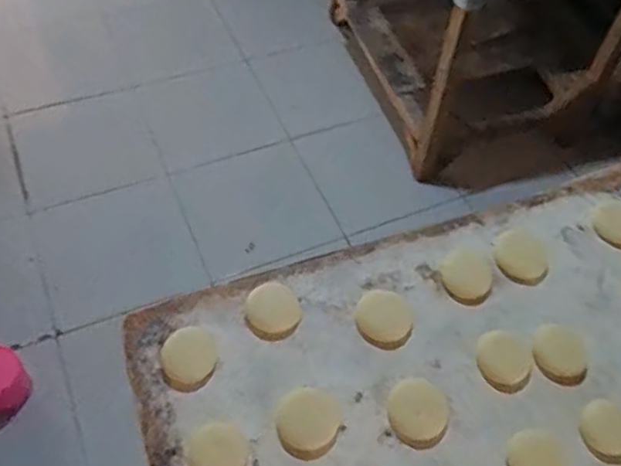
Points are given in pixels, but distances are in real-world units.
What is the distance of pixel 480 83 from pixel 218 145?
2.953 ft

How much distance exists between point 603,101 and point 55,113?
1.73 m

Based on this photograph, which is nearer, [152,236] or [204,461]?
[204,461]

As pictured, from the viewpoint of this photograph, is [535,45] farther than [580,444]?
Yes

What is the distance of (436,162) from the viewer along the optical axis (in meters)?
1.81

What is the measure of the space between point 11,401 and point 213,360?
108.9cm

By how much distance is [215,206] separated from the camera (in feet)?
5.93

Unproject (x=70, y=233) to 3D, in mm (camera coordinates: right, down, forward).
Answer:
(-661, 0, 1676)

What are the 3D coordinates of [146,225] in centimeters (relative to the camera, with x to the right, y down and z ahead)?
(-46.2, -2.2, 171.0)

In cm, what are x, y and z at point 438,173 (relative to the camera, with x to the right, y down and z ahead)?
(38.9, -18.1, 182.6)

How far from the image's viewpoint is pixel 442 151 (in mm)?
1798

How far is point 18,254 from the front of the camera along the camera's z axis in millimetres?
1603

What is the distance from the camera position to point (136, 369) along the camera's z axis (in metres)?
0.50

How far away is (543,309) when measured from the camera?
54.6 cm

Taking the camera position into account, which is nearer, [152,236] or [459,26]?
[459,26]

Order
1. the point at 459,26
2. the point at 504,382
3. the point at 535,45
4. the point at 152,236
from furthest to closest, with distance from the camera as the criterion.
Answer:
1. the point at 535,45
2. the point at 152,236
3. the point at 459,26
4. the point at 504,382

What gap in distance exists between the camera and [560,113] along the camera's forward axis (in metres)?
1.94

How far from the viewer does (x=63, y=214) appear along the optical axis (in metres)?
1.70

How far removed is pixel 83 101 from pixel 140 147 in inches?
12.28

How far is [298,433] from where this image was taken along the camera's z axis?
47.4 cm

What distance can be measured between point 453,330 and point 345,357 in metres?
0.10

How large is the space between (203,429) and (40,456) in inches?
42.43

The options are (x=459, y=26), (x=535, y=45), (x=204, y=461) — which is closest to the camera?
(x=204, y=461)
